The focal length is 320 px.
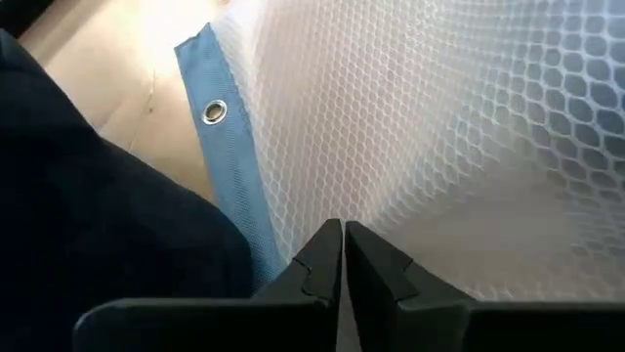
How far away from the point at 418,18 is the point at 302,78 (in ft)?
0.186

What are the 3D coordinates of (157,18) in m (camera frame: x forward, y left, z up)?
(0.188, 0.095, 0.097)

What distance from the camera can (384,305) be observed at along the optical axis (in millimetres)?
66

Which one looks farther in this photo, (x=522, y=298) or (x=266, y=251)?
(x=266, y=251)

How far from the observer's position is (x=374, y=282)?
0.235ft

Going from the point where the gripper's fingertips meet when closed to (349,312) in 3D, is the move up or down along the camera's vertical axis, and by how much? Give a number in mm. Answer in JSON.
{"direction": "down", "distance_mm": 25}

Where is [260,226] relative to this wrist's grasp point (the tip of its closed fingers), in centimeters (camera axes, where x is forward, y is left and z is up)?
(1.7, 3.2, 0.0)

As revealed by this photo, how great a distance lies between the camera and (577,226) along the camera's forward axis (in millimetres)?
95

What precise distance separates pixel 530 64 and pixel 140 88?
18.1cm

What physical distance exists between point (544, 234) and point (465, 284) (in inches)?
1.14

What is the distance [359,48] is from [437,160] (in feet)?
0.214

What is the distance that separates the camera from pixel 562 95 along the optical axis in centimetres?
10.0

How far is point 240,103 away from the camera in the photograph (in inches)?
5.94

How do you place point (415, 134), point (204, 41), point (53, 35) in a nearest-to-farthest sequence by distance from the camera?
point (415, 134)
point (204, 41)
point (53, 35)

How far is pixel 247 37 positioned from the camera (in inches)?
6.36

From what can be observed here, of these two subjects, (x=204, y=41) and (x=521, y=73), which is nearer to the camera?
(x=521, y=73)

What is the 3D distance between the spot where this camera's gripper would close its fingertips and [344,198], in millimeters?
18

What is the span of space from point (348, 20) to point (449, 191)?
0.305ft

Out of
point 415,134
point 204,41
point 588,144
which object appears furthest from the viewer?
point 204,41

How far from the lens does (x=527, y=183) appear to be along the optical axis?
0.100 meters

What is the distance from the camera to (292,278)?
0.065m

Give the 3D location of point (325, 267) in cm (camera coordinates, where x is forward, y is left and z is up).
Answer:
(7.0, -0.2, -2.0)

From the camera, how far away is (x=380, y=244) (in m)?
0.084

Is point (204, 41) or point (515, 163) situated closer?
point (515, 163)

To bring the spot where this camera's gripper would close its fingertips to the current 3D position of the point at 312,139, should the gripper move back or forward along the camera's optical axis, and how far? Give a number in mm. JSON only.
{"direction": "forward", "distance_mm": 25}

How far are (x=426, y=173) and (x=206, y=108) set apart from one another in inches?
4.22

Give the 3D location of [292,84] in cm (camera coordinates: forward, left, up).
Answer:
(14.7, 1.0, 4.4)
